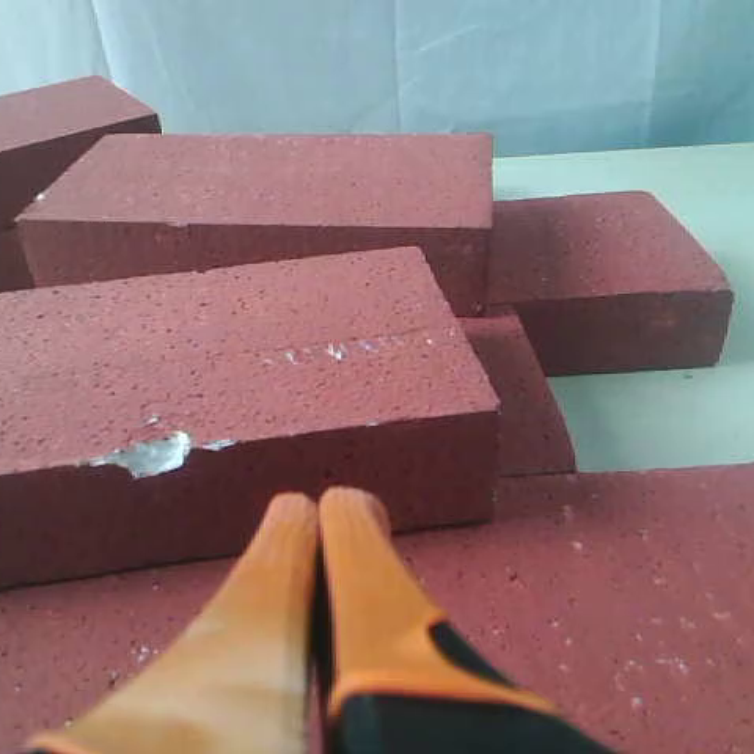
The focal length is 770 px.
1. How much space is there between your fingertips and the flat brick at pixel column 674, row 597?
0.174 meters.
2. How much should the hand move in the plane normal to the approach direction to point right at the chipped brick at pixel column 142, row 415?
0.058 meters to the left, 0.038 meters down.
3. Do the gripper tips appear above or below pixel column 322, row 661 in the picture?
Above.
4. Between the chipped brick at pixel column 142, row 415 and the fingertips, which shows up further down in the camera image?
The fingertips.
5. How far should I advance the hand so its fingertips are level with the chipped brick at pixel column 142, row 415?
0.127 meters.
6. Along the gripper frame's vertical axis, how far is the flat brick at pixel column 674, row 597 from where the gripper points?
0.089 meters down.
